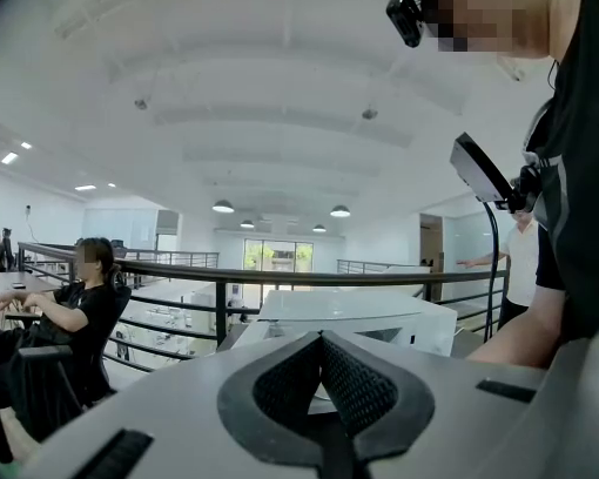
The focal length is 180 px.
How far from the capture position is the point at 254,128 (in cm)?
368.9

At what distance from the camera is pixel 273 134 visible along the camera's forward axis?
3895 millimetres

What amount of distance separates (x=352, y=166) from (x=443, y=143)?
8.625 feet

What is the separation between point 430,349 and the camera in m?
0.31

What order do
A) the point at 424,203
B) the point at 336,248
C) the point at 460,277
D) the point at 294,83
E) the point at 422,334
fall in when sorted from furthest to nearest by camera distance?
the point at 336,248, the point at 424,203, the point at 294,83, the point at 460,277, the point at 422,334

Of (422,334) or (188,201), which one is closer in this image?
(422,334)

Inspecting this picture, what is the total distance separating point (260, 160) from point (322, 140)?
5.899 ft

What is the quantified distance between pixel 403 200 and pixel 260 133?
3878 millimetres

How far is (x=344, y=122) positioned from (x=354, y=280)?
3.60 m

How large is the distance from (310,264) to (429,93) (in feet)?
22.78

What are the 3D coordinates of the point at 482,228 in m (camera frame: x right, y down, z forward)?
(4.840, -0.324, 3.305)

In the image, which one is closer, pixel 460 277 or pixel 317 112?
pixel 460 277

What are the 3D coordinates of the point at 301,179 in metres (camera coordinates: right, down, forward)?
(0.035, -2.001, 5.705)

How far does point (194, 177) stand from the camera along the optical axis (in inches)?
202.73

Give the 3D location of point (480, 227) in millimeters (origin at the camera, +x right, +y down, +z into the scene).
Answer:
(4834, -358, 3339)

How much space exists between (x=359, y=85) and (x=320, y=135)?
1.60 meters

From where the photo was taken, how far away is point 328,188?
6143 mm

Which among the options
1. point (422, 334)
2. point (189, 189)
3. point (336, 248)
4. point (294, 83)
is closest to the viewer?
point (422, 334)

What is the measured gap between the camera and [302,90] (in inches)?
104.84

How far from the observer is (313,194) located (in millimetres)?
6244

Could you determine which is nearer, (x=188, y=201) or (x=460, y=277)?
(x=460, y=277)

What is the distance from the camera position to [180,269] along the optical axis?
41.66 inches

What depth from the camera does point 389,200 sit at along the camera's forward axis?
4542 millimetres
